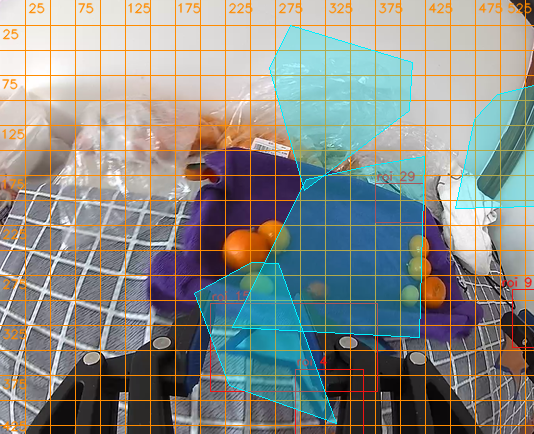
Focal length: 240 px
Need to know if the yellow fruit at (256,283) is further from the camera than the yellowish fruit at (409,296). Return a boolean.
false
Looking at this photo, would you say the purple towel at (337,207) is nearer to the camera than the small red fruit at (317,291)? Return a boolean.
false
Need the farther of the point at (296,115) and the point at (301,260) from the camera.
point at (296,115)
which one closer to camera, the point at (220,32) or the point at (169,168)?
point at (169,168)
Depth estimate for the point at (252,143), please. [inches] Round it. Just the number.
14
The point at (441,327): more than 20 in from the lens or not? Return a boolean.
false
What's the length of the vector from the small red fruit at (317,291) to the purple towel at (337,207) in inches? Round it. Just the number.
6
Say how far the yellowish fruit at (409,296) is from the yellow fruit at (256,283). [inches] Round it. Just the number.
7
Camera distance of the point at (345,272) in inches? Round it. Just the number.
10
